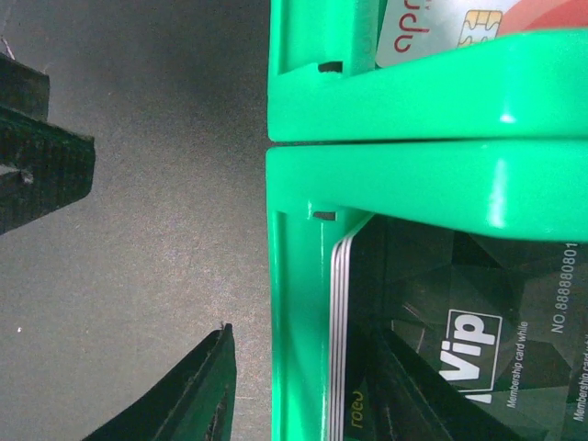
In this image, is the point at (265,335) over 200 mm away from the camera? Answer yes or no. no
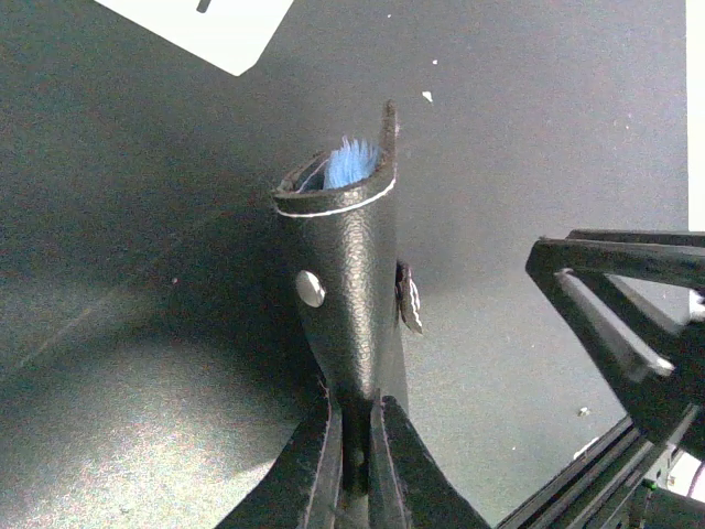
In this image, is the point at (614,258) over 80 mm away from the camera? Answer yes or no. yes
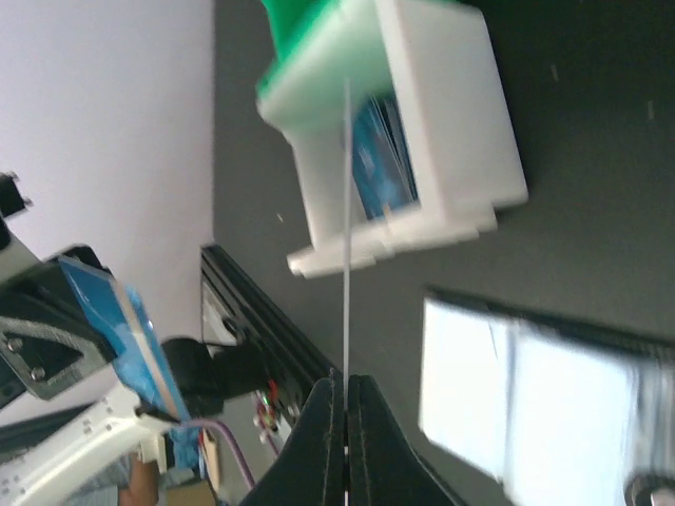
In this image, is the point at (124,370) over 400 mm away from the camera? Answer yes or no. no
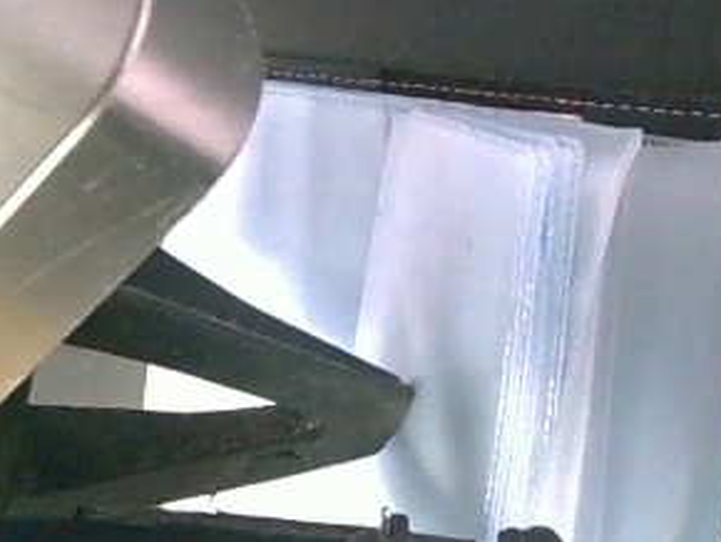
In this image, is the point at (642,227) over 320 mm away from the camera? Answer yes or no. no
